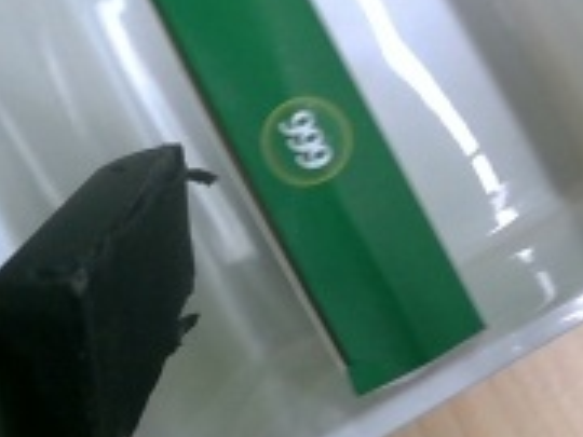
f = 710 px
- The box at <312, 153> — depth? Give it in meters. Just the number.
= 0.130
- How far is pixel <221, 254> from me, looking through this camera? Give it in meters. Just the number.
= 0.277
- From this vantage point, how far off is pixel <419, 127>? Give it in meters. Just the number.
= 0.269
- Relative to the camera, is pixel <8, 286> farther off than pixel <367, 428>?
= No.
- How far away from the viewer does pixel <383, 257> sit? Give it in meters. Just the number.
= 0.128
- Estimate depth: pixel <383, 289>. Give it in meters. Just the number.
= 0.128
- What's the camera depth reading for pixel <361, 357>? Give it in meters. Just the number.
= 0.128
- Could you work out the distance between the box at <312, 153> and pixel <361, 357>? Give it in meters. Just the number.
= 0.038
